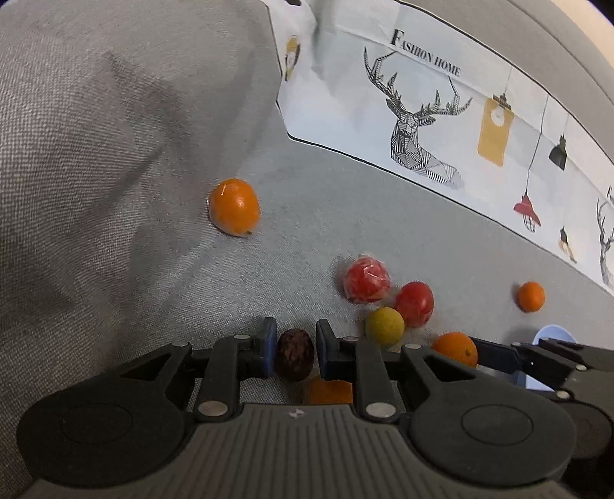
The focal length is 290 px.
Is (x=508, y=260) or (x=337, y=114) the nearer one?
(x=508, y=260)

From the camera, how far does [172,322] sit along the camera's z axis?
0.157 metres

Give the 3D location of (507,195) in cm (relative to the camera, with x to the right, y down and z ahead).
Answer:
(34.5, -10.3, 37.1)

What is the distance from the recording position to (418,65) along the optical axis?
0.340m

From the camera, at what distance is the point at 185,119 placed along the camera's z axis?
130 mm

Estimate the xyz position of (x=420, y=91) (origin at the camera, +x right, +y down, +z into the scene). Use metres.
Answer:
(0.188, -0.256, 0.357)

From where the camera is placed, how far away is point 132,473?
0.114 ft

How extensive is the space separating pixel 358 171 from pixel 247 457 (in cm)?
30.5

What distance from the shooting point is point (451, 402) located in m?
0.058

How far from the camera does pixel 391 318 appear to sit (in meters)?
0.176

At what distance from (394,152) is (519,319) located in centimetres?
26.3

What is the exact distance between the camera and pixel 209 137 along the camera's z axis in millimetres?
168

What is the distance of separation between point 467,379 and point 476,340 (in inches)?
5.36

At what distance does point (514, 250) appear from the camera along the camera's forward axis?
0.310 m

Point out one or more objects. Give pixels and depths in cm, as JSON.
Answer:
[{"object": "grey cloth", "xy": [114, 152], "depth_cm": 9.1}]

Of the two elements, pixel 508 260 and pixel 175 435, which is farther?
pixel 508 260

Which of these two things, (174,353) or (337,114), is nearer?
(174,353)

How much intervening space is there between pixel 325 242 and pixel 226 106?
0.427ft
